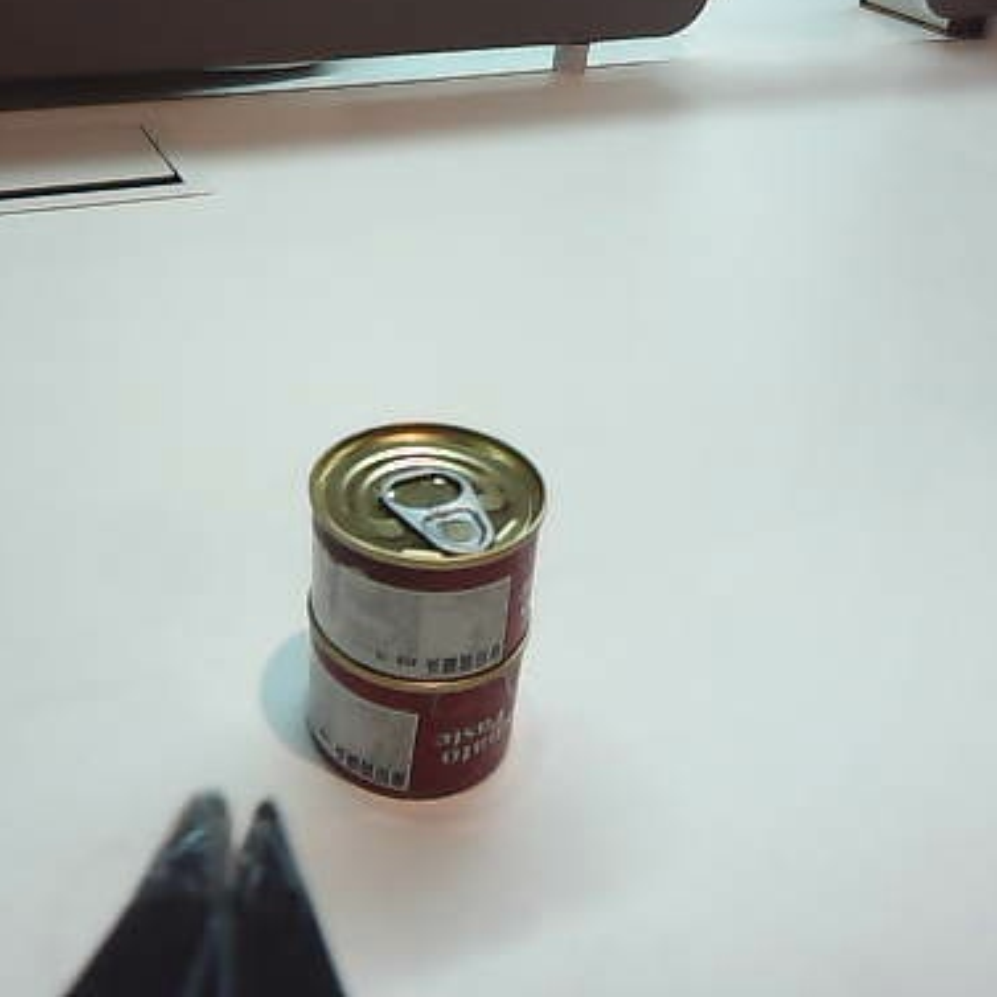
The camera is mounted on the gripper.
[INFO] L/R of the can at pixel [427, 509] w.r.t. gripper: Right.
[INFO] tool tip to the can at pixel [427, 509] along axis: 15.3 centimetres.
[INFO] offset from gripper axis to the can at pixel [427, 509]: Right 2.4 centimetres; down 7.8 centimetres.
